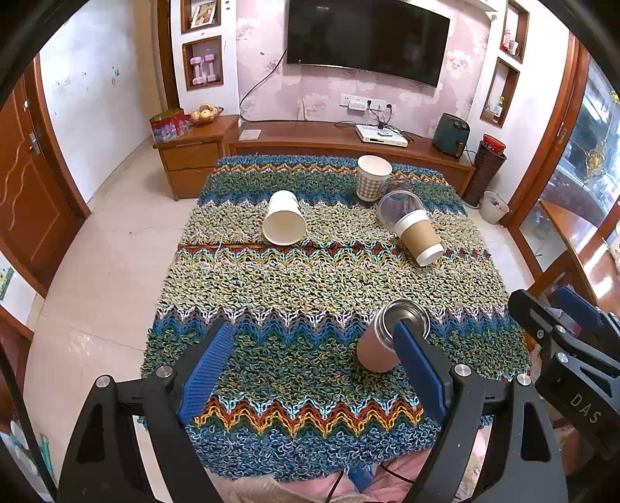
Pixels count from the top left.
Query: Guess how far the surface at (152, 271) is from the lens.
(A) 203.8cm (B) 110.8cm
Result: B
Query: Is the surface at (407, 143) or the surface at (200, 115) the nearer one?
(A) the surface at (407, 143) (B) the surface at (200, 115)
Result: B
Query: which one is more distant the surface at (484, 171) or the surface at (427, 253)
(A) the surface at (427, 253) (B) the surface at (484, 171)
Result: B
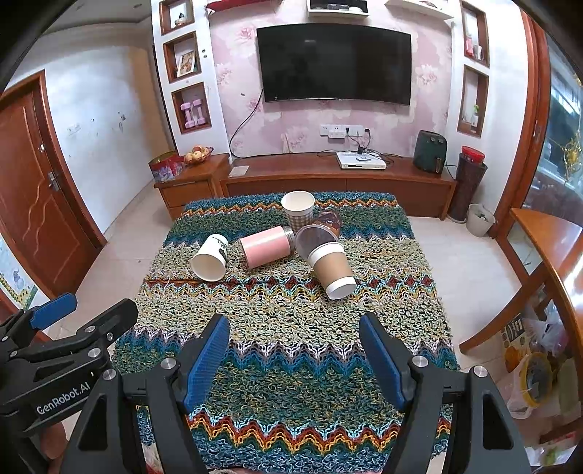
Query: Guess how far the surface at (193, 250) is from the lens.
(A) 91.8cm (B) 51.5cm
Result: B
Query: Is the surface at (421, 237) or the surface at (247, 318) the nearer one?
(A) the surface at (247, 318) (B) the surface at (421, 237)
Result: A
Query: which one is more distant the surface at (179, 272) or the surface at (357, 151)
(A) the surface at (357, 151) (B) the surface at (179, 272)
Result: A
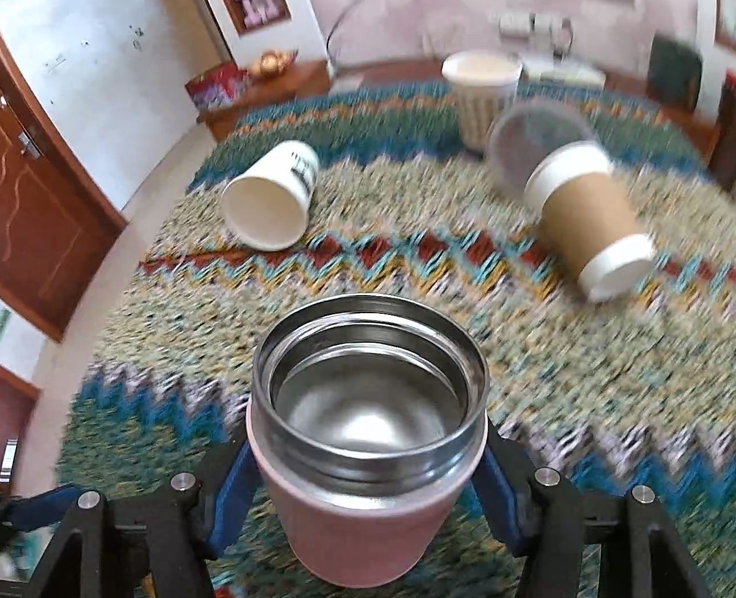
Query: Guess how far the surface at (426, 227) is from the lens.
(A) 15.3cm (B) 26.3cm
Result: B
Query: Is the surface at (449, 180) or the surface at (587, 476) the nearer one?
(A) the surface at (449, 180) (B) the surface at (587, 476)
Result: B
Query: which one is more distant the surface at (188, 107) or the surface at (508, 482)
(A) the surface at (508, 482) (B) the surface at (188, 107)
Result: B
